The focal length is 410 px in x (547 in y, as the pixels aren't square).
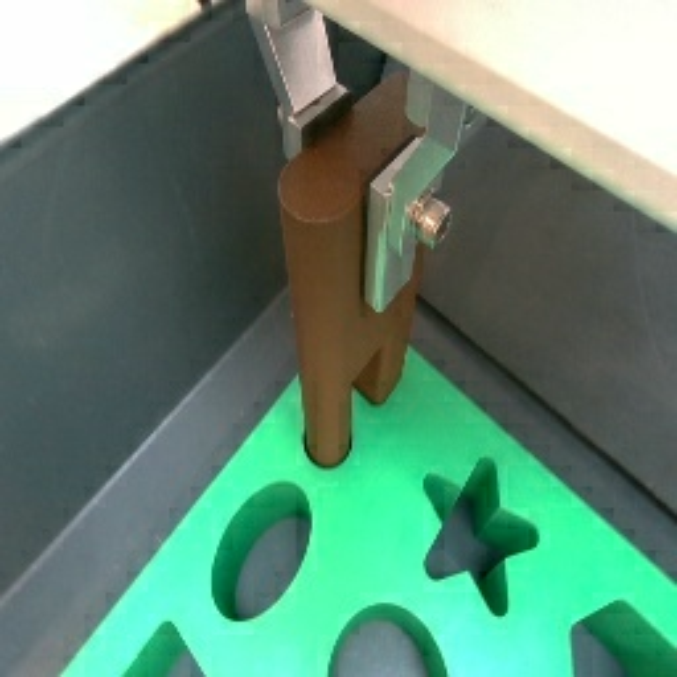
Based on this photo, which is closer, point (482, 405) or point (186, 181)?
point (186, 181)

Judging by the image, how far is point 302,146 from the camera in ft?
0.407

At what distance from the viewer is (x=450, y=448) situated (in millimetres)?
218

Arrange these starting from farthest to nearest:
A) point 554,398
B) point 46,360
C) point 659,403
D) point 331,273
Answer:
point 554,398 > point 659,403 > point 46,360 > point 331,273

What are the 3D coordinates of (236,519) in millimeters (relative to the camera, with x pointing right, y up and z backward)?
(-48, -70, -210)

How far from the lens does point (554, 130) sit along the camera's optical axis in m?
0.068

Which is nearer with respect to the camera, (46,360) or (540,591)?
(540,591)

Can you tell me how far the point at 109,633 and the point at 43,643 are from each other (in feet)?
0.259

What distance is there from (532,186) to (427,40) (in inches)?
8.74

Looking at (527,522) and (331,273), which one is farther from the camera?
(527,522)

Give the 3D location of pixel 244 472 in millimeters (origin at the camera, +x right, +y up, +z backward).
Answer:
(-45, -53, -216)

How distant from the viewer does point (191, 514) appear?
0.207 meters

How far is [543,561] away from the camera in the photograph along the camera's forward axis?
7.60 inches

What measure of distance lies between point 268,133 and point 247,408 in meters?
0.140

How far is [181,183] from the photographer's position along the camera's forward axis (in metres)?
0.244

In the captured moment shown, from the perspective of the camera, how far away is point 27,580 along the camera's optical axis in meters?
0.244

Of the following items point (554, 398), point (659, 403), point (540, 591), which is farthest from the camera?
point (554, 398)

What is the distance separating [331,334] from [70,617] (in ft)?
0.700

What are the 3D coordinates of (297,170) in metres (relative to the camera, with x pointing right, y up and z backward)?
(-0.010, 0.036, -0.119)

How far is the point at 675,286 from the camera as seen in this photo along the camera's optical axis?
232mm

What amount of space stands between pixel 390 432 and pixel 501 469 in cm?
5.8

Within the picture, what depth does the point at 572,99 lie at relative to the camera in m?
0.065

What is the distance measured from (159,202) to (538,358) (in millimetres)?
250
